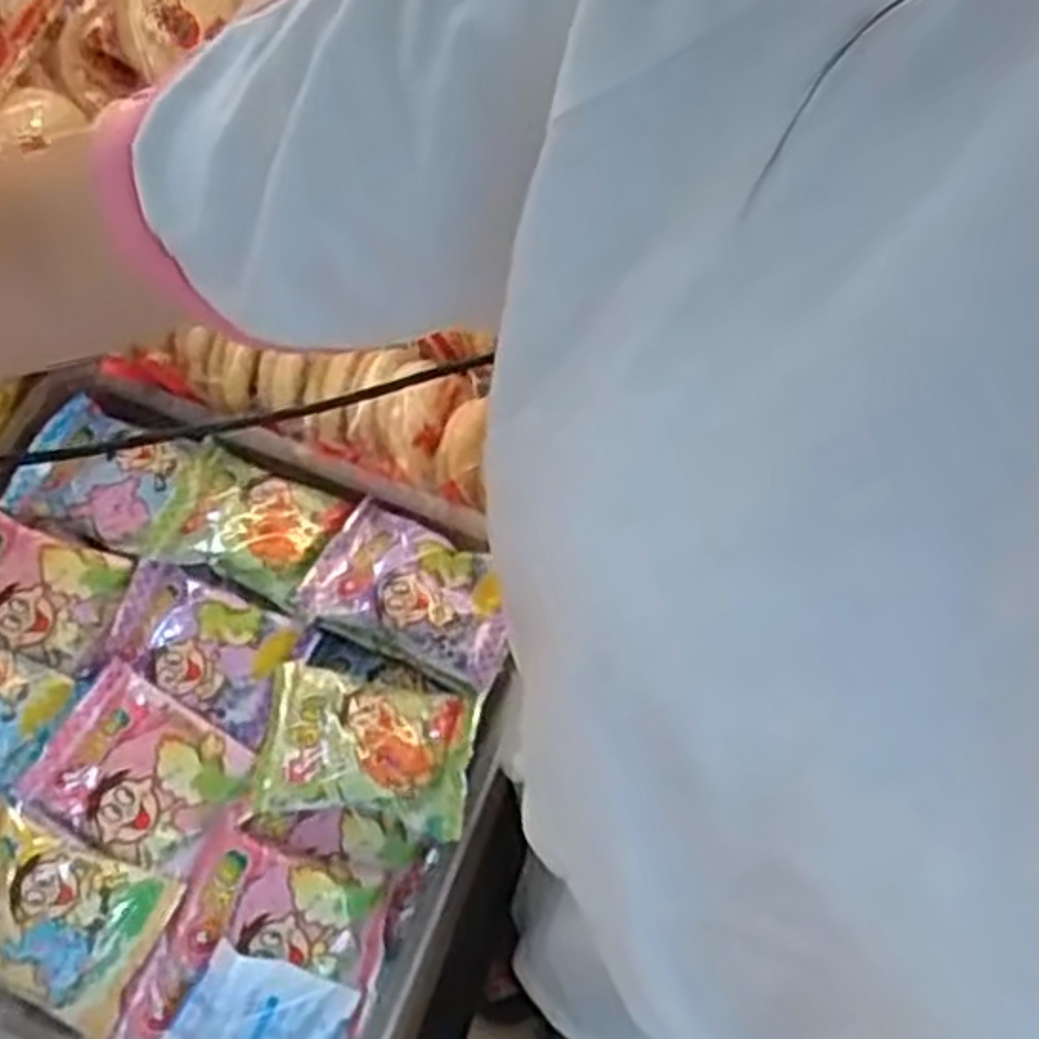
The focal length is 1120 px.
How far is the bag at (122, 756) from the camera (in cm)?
52.5
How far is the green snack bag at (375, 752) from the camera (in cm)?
52.9
